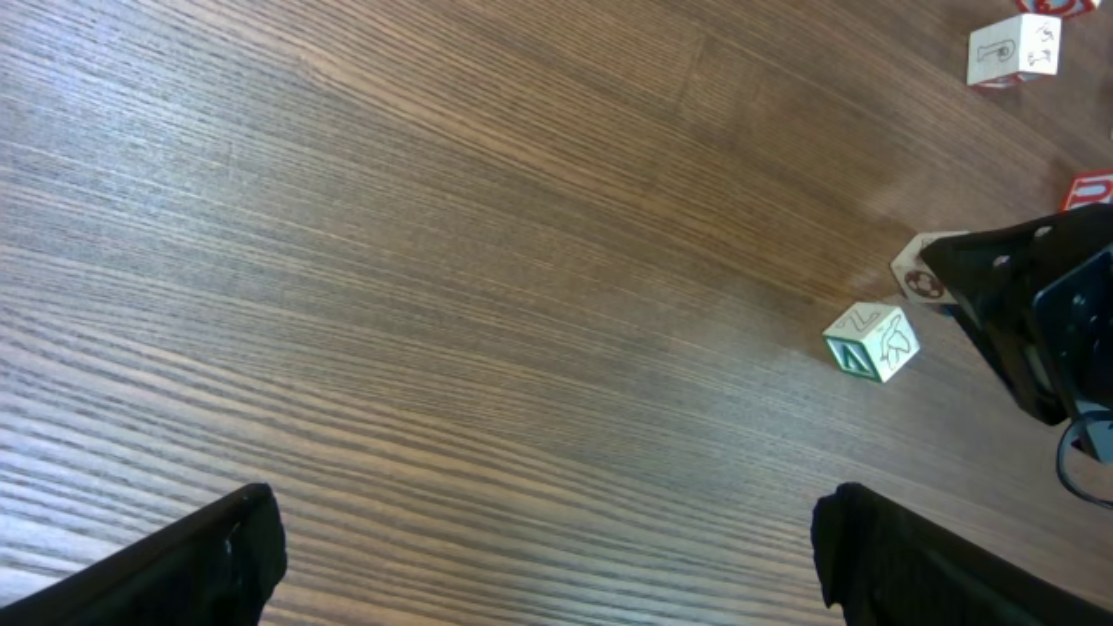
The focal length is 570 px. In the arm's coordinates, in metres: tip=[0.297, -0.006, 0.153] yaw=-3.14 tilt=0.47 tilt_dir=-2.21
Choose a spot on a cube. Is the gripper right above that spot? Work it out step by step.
Cube: at (872, 338)
Going straight down, the gripper lands at: (445, 357)
Gap right in the image: about 0.213 m
Gap up in the image: about 0.008 m
Image right, in the arm's axes = (cos(yaw), sin(yaw)) = (cos(-3.14), sin(-3.14)) = (-1.000, -0.002)
Image up, in the arm's axes = (-sin(yaw), cos(yaw)) = (0.002, -1.000)
Move = gap right * image right + gap up * image up = 0.213 * (-1.000, -0.002) + 0.008 * (0.002, -1.000) = (-0.213, -0.008) m
New position = tip + move = (0.297, -0.006) + (-0.213, -0.008) = (0.084, -0.014) m
Length of the move = sqrt((-0.213)^2 + (-0.008)^2) = 0.213 m
Lined up (within 0.02 m)? 0.213 >= 0.02, so no
